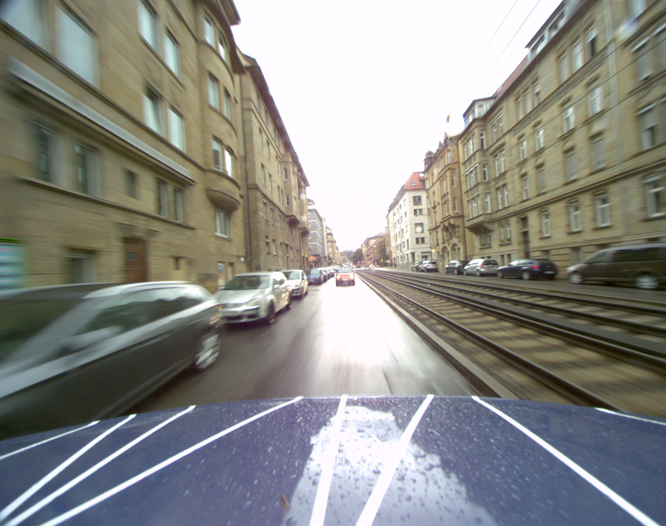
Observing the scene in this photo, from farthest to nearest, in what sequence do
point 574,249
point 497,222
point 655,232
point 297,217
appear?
point 297,217, point 497,222, point 574,249, point 655,232

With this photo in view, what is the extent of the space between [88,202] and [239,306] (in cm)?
479

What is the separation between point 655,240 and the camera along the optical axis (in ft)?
41.3

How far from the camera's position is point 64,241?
636 cm

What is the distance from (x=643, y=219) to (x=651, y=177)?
85.5 inches

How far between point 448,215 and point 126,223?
121 feet

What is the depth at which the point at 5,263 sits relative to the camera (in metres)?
5.29

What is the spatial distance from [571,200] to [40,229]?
26265 mm

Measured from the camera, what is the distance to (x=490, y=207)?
26998mm

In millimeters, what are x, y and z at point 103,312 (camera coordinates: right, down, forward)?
(-2365, 515, 2737)

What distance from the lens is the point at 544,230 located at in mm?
20135

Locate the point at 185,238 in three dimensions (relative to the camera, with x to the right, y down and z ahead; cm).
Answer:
(-613, -102, 1092)

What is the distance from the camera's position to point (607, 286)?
12.0 m

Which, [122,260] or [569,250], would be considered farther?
[569,250]

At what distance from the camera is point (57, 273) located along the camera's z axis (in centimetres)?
615

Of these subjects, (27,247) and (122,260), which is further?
(122,260)

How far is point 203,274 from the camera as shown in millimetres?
12213

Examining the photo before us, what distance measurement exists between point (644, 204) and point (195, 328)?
70.0 feet

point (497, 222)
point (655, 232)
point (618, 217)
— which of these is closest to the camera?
point (655, 232)

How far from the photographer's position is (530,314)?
704 cm

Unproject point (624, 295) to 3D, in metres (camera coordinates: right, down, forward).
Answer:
(10.86, 1.22, 8.87)

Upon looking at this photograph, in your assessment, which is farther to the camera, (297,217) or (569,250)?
(297,217)

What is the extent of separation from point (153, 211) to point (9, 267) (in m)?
4.63
